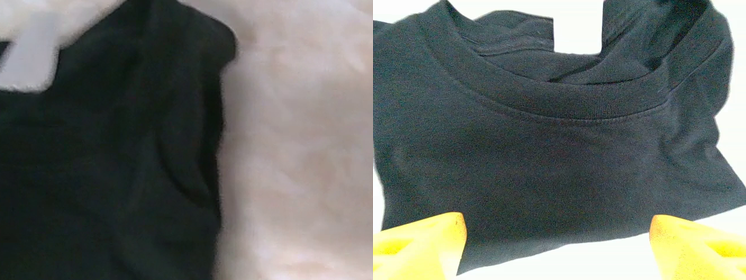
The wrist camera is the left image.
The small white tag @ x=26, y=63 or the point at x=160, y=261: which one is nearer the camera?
It looks like the point at x=160, y=261 is nearer.
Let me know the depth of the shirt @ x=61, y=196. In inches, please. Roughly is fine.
The depth is 9 in.
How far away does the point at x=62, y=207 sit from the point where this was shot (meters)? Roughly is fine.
0.23 m or so.
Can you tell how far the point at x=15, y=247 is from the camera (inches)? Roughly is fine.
Its depth is about 9 in.
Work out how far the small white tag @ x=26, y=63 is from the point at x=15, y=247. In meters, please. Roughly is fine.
0.10 m or so.
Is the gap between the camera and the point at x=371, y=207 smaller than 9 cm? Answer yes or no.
No.
